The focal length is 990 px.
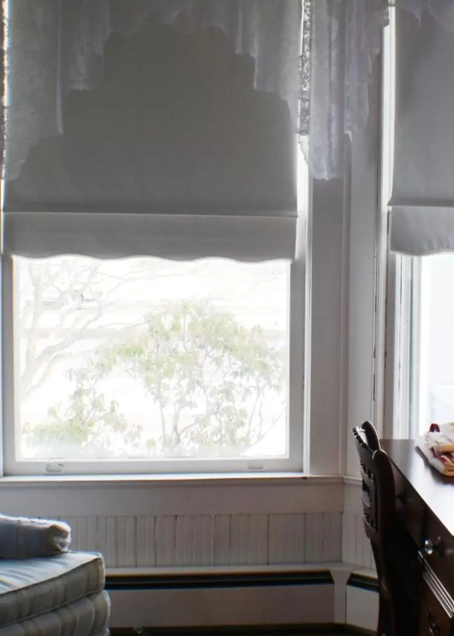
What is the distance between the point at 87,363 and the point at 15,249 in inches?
18.2

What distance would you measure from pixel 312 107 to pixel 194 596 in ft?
5.65

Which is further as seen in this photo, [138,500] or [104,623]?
[138,500]

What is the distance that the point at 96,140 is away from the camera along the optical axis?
334 centimetres

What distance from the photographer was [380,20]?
3159mm

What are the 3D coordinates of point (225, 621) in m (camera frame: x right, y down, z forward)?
(0.00, 1.06, 3.46)

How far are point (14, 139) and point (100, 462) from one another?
114 cm

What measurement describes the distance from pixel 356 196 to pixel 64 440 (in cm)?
132

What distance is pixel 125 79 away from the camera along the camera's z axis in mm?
3332

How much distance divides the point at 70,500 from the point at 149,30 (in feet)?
5.30

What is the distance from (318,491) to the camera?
3459 millimetres

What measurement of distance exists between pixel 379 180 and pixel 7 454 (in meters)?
1.60

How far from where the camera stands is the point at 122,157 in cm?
335

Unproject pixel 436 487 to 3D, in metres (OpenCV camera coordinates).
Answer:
(0.51, 0.41, 2.40)

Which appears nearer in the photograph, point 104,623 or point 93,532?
point 104,623

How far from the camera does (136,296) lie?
136 inches

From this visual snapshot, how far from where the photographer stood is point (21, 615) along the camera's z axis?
2.70 metres

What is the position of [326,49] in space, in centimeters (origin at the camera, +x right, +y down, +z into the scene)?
(33, -88, 325)

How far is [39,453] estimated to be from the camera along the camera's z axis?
3.51 meters

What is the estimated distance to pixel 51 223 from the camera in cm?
335
